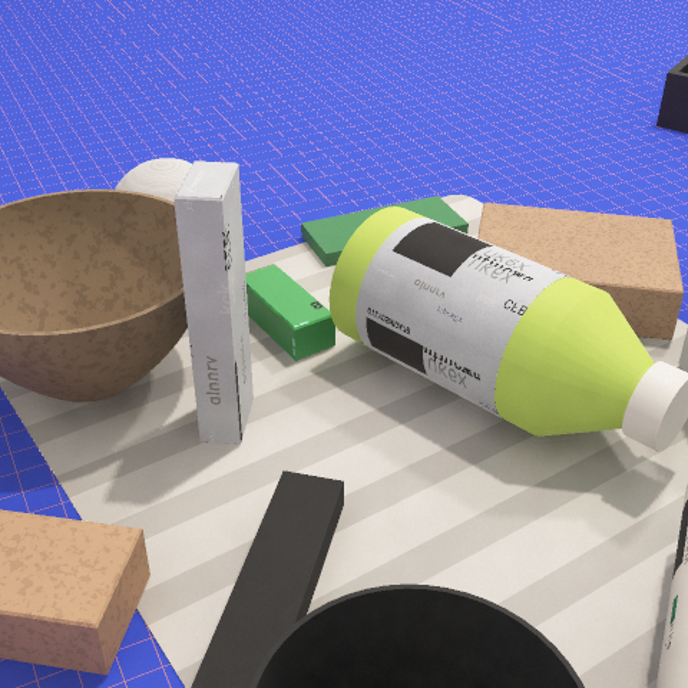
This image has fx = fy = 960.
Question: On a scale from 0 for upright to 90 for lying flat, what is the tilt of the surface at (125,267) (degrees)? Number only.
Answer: 33

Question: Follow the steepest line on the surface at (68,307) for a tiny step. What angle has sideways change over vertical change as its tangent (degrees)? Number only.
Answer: 41

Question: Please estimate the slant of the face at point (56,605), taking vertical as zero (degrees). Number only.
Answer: 90

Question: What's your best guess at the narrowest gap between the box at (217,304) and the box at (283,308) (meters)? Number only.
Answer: 0.031

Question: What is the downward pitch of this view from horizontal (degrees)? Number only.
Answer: 36

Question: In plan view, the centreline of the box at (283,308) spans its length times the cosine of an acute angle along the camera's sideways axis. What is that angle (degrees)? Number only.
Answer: 56

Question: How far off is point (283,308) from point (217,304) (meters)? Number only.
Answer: 0.086

